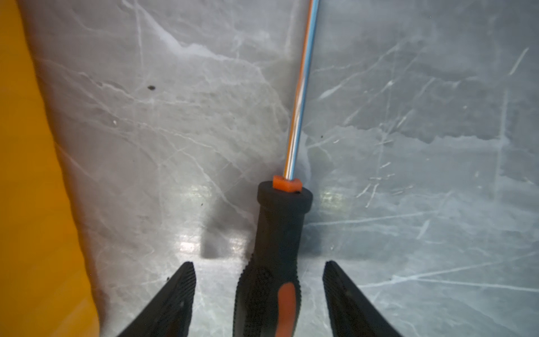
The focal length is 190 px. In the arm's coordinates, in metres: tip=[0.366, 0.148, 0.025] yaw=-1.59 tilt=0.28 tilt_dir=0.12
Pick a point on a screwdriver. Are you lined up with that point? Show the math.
Screwdriver: pixel (268, 295)
Spot straight below the gripper: (262, 271)
Gap right in the image ≈ 0.004 m
Gap up in the image ≈ 0.001 m
Image right, in the arm's axes = (cos(yaw), sin(yaw)) = (cos(-1.59), sin(-1.59)) = (-0.019, -1.000)
Image up, in the arm's axes = (-sin(yaw), cos(yaw)) = (1.000, -0.019)
Move = gap right * image right + gap up * image up = 0.004 * (-0.019, -1.000) + 0.001 * (1.000, -0.019) = (0.001, -0.004) m
Goal = tip + move = (0.366, 0.148) + (0.001, -0.004) = (0.367, 0.144) m
Length of the move = sqrt(0.001^2 + (-0.004)^2) = 0.004 m
Lined up (within 0.02 m)? 0.004 < 0.02, so yes
